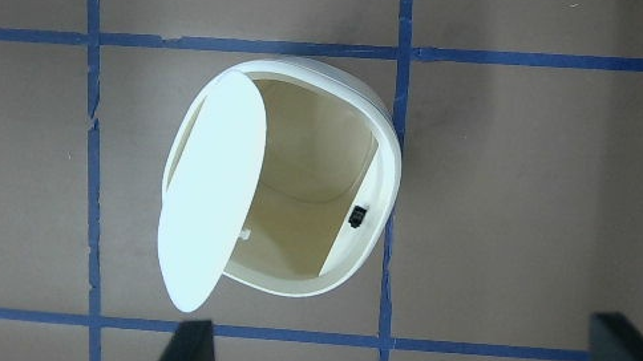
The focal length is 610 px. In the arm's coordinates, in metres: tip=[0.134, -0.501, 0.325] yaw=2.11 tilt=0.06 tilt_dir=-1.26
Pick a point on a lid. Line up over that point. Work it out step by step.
Lid: pixel (209, 194)
Spot straight below the gripper: (395, 184)
Error right in the image ~ -0.098 m
Error up in the image ~ 0.002 m
Image right, in the arm's axes = (cos(yaw), sin(yaw)) = (cos(2.11), sin(2.11)) = (-0.513, 0.858)
Image up, in the arm's axes = (-sin(yaw), cos(yaw)) = (-0.858, -0.513)
Move = error right * image right + error up * image up = -0.098 * (-0.513, 0.858) + 0.002 * (-0.858, -0.513) = (0.049, -0.085) m
Target = tip + move = (0.134, -0.501) + (0.049, -0.085) = (0.183, -0.586) m
Distance to move = sqrt(0.049**2 + (-0.085)**2) = 0.098 m
Lined up to begin with (within 0.02 m)? 0.098 >= 0.02, so no
